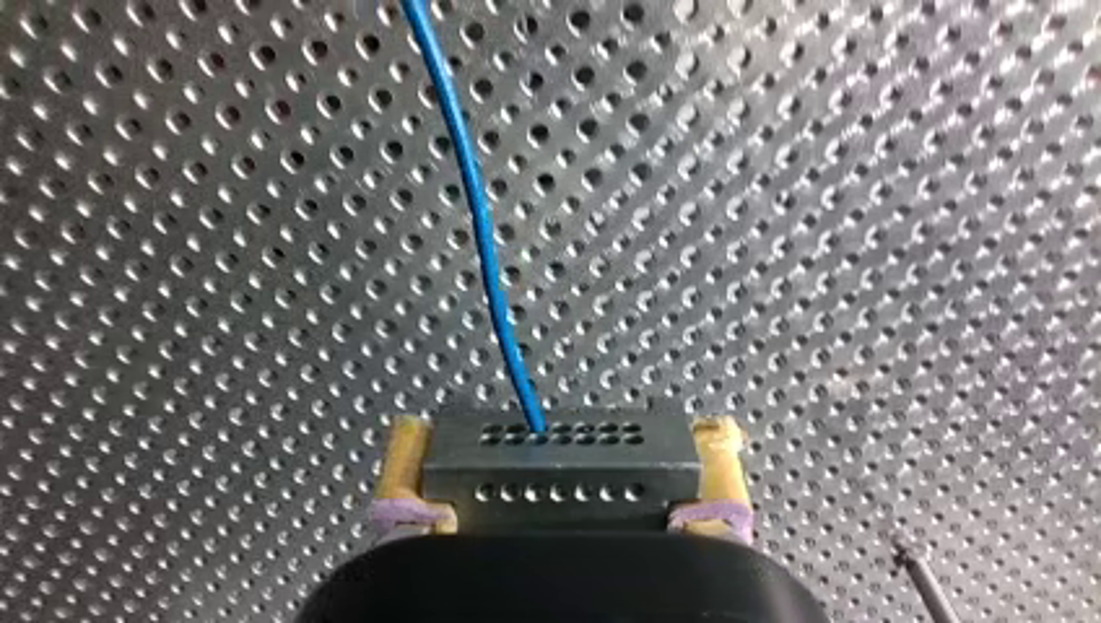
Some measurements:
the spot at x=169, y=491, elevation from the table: 0.000 metres
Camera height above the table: 0.313 metres
